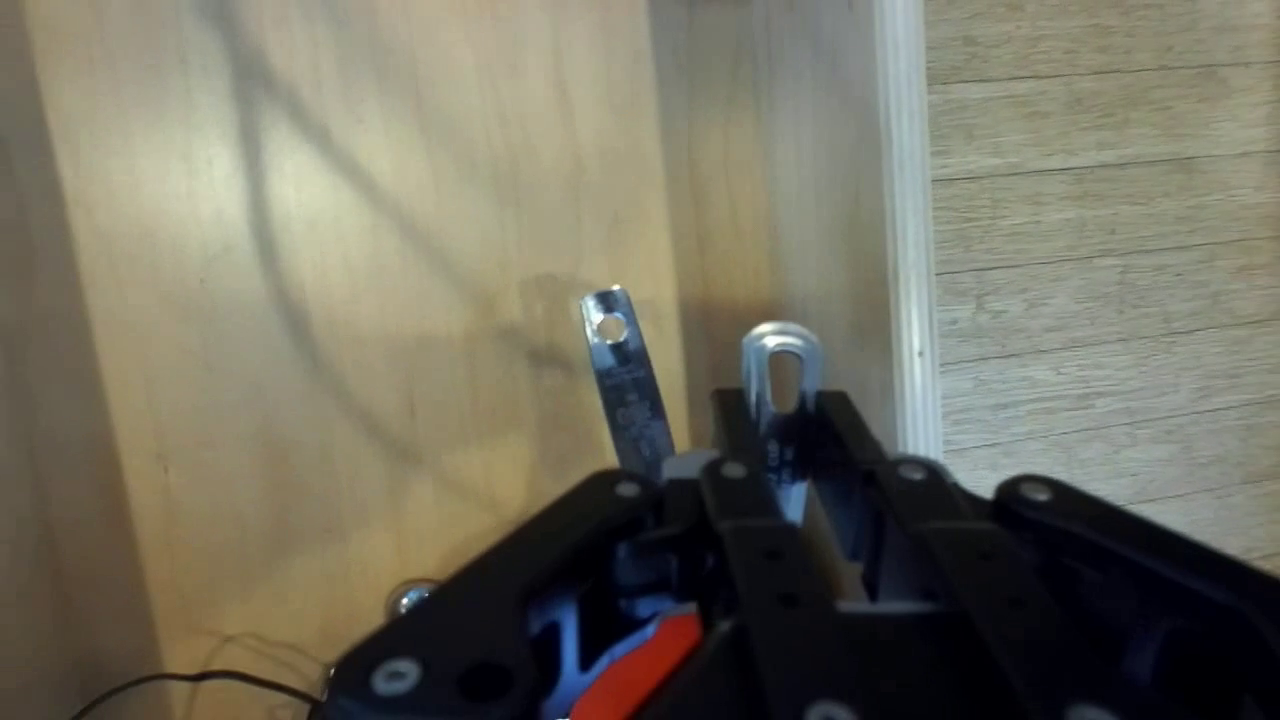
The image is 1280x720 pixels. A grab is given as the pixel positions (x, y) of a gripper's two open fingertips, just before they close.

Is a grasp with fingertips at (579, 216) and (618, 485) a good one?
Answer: Yes

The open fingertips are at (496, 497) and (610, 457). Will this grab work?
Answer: No

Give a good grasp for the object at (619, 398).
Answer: [[551, 371], [667, 336]]

